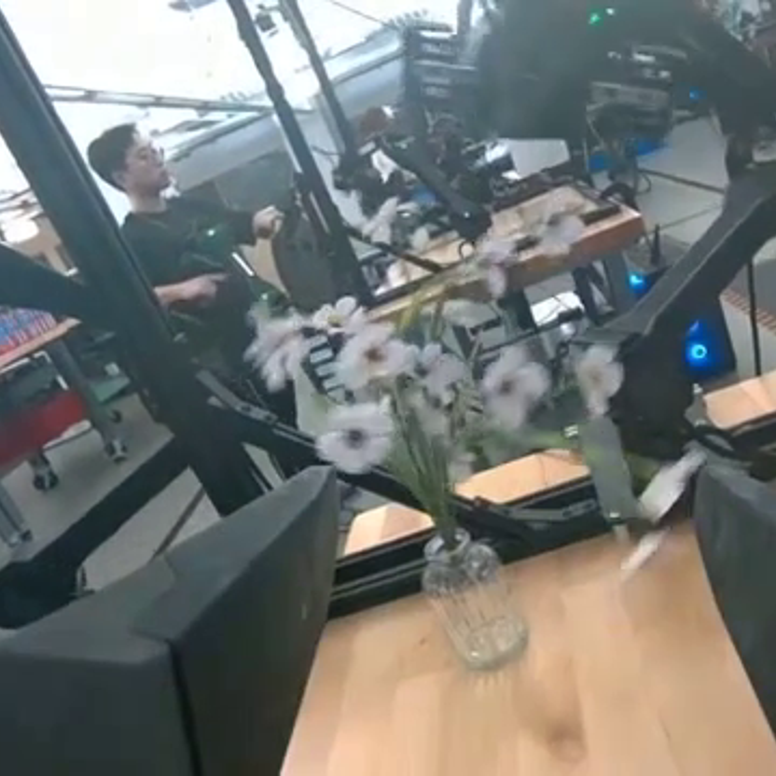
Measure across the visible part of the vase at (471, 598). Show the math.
True span ~ 5.7 cm
Edges: (437, 615), (505, 582)
Span in the image = sqrt((505 - 437)**2 + (615 - 582)**2) = 76 px
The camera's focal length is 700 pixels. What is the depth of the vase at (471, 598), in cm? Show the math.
Depth = focal length * true span / span in the image = 700 * 5.7 / 76 = 52.5 cm
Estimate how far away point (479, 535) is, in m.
0.631
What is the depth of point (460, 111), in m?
0.487
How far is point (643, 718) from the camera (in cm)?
42.9
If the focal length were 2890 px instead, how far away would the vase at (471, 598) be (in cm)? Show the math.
Depth = focal length * true span / span in the image = 2890 * 5.7 / 76 = 216.8 cm
